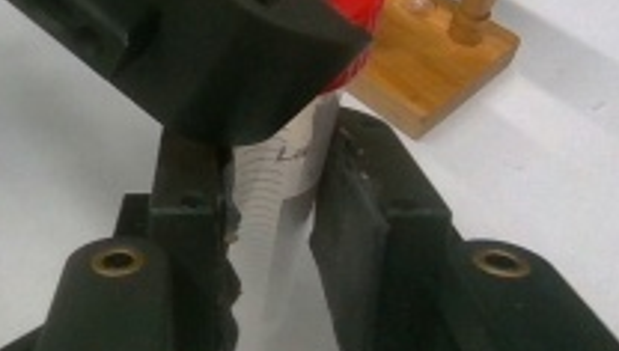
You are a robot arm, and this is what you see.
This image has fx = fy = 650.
The point at (x=560, y=182) has a depth from the camera of 263 millimeters.
The point at (x=114, y=197) is at a depth of 236 millimeters.
The range from the camera to the point at (x=69, y=93) is 264 millimeters.
From the look of it, the point at (x=531, y=203) is 255 millimeters from the camera.
When the point at (x=587, y=242) and the point at (x=346, y=197) are compared by camera distance, the farther is the point at (x=587, y=242).
The camera sees the point at (x=197, y=245) at a depth of 74 millimeters.
Between the point at (x=560, y=182) and the point at (x=69, y=93), the distance is 199 millimeters.
